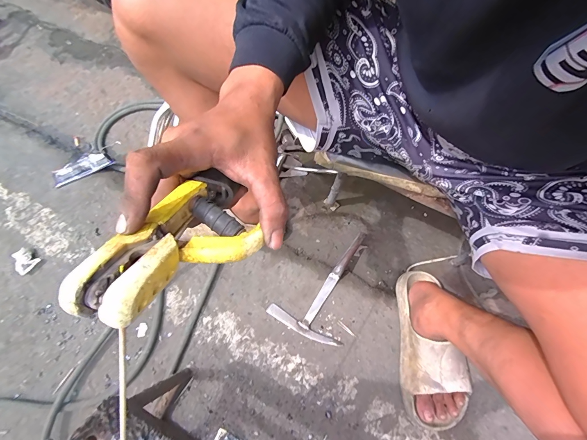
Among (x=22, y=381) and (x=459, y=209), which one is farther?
(x=22, y=381)

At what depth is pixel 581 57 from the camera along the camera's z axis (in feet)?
0.569

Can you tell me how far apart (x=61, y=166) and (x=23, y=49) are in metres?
0.642

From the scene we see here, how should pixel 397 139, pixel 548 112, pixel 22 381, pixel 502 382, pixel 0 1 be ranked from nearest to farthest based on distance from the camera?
pixel 548 112, pixel 502 382, pixel 397 139, pixel 22 381, pixel 0 1

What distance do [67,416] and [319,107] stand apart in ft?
2.455

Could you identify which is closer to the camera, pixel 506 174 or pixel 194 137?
pixel 194 137

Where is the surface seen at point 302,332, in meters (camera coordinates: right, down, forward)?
(0.020, 0.240, 0.655)

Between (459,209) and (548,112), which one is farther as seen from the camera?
(459,209)

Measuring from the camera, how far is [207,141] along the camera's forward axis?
22.8cm

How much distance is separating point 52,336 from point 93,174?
412 mm

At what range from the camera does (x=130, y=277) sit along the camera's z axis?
16.6 centimetres

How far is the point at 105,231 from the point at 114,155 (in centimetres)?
27.0

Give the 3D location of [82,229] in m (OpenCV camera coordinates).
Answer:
(-0.529, 0.023, 0.767)

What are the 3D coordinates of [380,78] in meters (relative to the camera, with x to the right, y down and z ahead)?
(0.116, -0.189, 0.409)

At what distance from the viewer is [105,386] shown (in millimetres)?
623

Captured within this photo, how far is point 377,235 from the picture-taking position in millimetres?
802

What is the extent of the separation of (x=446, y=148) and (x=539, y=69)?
205 mm

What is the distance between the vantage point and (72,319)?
0.685 meters

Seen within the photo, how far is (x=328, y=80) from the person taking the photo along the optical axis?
40.9 cm

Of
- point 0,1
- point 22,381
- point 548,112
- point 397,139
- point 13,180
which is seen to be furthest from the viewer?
point 0,1

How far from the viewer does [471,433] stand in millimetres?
582

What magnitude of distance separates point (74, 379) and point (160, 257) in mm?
641

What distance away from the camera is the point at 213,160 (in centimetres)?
23.2
